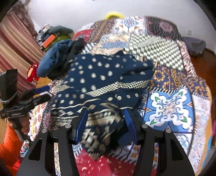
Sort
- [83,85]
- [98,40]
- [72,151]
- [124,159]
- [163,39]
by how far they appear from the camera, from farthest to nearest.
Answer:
1. [98,40]
2. [163,39]
3. [83,85]
4. [124,159]
5. [72,151]

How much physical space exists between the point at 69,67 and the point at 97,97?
0.933 feet

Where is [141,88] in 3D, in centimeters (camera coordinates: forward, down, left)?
(16.1, 0.0, -7.5)

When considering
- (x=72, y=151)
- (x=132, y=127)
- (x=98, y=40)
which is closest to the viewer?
(x=72, y=151)

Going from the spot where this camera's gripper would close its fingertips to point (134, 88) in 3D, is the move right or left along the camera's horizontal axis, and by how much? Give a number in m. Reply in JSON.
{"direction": "right", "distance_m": 0.058}

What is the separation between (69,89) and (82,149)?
0.499 feet

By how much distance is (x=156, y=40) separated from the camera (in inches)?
11.45

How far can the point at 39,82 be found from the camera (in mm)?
697

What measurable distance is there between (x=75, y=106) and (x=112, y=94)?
7.9 cm

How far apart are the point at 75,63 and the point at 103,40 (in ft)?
0.95

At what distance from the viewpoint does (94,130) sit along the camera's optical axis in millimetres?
115

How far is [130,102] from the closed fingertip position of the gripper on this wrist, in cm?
5.3

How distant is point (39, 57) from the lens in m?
1.24

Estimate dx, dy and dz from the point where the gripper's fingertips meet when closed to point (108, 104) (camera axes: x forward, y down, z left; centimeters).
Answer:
(1.3, -1.0, -0.4)

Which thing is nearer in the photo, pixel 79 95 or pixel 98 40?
pixel 79 95

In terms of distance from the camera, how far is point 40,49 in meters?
1.20

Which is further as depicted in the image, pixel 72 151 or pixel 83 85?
pixel 83 85

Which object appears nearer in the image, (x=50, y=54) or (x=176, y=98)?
(x=176, y=98)

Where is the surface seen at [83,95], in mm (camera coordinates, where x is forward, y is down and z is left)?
(170, 12, 45)

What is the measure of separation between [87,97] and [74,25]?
5.395 ft

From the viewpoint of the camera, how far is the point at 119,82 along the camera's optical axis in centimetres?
16.4

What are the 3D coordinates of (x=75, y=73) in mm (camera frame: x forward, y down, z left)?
(198, -40, 76)

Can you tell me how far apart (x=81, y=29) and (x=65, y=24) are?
1.16m

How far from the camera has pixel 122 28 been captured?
1.217 ft

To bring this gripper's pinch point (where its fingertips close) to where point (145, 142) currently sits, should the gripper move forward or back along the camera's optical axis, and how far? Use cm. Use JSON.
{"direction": "back", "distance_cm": 7.8}

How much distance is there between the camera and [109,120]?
0.12 meters

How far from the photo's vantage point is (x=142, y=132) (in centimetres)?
6.7
